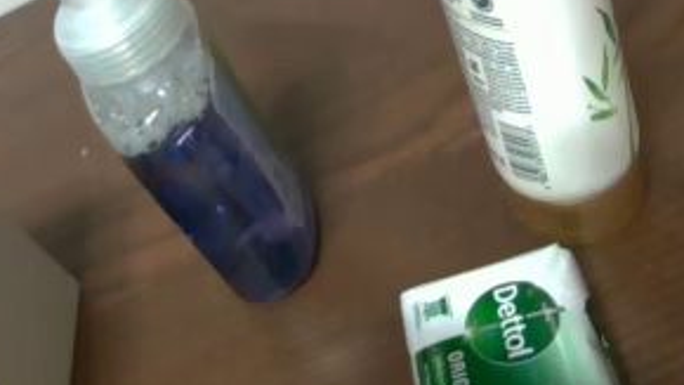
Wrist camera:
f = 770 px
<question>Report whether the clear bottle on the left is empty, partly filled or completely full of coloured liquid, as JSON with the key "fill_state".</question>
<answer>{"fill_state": "partly filled"}</answer>
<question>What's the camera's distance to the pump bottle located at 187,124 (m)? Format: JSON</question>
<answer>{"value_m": 0.245}</answer>
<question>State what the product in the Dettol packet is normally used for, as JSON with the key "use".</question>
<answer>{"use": "cleaning and killing germs"}</answer>
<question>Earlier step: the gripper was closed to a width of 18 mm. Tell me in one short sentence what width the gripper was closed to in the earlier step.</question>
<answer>The gripper was closed to 18 mm.</answer>
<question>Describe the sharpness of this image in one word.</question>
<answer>Blurry</answer>
